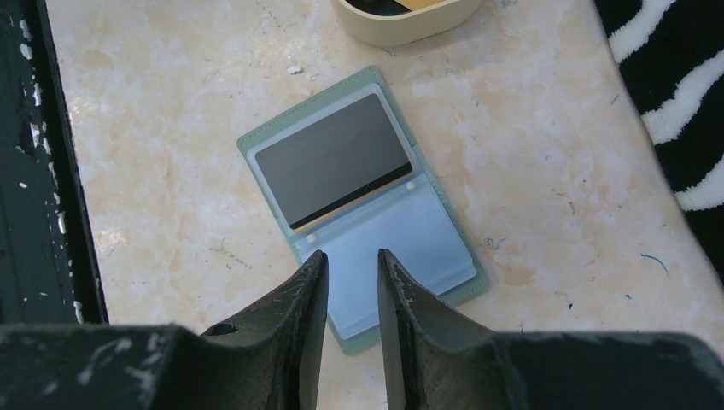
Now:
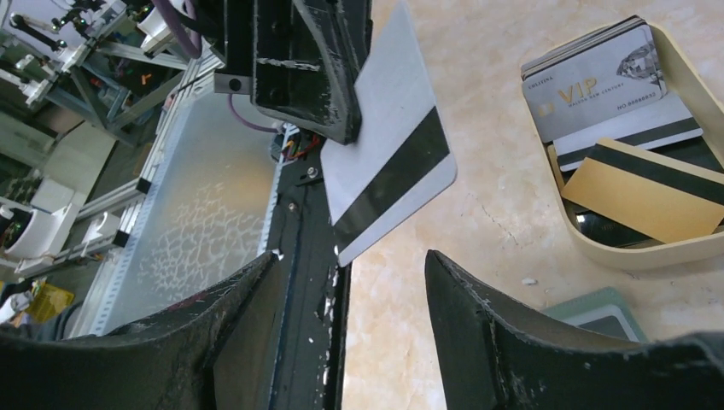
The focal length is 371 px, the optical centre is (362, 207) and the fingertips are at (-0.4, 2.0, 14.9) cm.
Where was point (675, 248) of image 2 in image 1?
[424, 14]
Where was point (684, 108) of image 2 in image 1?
out of view
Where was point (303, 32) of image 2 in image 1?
out of view
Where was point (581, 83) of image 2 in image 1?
out of view
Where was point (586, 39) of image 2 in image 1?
out of view
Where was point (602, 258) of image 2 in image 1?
[364, 35]
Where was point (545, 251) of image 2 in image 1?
[310, 33]
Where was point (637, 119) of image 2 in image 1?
out of view
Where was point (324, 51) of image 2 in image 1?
out of view
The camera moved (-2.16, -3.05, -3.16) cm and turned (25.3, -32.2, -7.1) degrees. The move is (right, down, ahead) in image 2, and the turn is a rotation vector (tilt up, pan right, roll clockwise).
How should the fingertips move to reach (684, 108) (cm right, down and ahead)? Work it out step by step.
In image 1: out of view, so can't triangulate
Estimated depth ≈ 25.6 cm
Right of the camera ≈ 22.6 cm
Down from the camera ≈ -6.9 cm
From the fingertips = (right, down, depth) − fingertips = (22.6, -6.9, 25.6) − (-0.4, 2.0, 14.9) = (23.0, -8.9, 10.7) cm
Between the fingers? no
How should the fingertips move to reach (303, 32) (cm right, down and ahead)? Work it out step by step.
In image 1: out of view, so can't triangulate
Estimated depth ≈ 15.8 cm
Right of the camera = (x − centre x) × depth ÷ focal length = (303 − 362) × 15.8 ÷ 371 = -2.5 cm
Down from the camera = (y − centre y) × depth ÷ focal length = (32 − 207) × 15.8 ÷ 371 = -7.5 cm
From the fingertips = (right, down, depth) − fingertips = (-2.5, -7.5, 15.8) − (-0.4, 2.0, 14.9) = (-2.1, -9.5, 0.9) cm
Between the fingers? no
